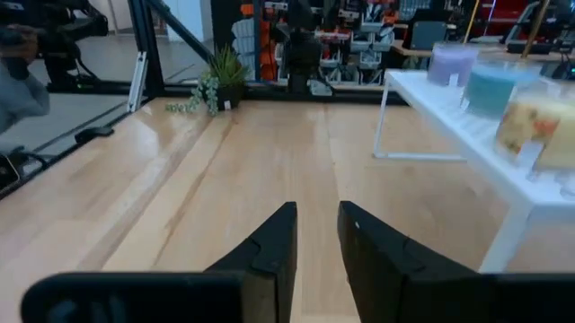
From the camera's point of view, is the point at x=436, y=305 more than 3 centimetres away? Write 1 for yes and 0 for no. 1
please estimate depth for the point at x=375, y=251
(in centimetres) Roughly 7.0 centimetres.
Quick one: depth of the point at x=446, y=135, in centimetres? Roughly 23.8 centimetres.
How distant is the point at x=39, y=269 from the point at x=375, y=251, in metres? Roughly 0.333 metres.
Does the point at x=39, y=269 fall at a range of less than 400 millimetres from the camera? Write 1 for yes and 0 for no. 1
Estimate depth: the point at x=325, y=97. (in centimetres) Roughly 70.3 centimetres.
